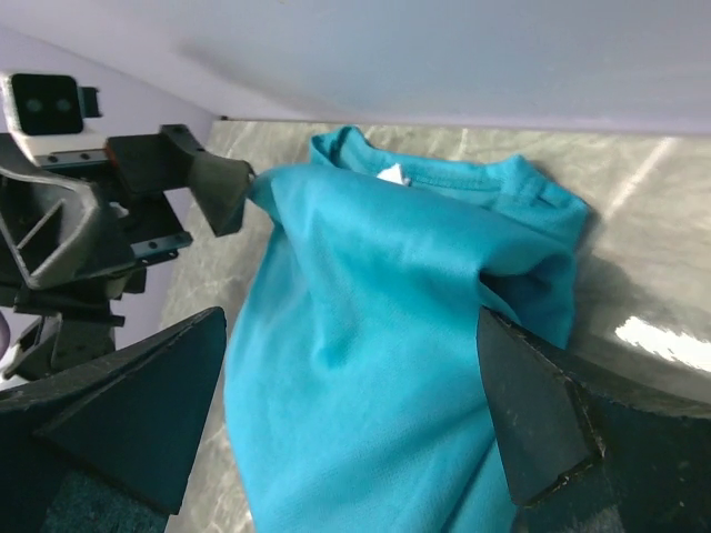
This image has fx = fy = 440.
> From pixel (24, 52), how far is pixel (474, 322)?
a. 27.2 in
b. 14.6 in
a
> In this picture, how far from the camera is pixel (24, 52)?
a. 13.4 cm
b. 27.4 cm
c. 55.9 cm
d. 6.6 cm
c
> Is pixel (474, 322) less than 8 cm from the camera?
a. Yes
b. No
b
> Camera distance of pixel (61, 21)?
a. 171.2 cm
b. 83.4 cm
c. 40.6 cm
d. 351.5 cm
c
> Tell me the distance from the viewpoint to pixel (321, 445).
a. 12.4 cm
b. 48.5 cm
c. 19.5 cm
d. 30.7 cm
c
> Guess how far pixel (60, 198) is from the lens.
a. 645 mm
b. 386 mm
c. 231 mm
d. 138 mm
c
